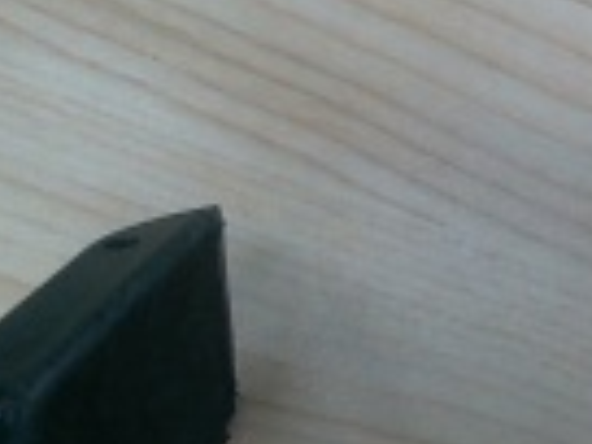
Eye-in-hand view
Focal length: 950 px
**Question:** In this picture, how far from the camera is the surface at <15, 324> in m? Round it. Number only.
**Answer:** 0.07

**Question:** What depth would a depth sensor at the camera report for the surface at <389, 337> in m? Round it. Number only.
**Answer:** 0.11

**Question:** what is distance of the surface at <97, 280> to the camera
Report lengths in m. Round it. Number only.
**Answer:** 0.08

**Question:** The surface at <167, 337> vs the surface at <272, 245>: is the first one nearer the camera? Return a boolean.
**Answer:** true

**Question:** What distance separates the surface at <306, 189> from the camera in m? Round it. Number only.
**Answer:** 0.12

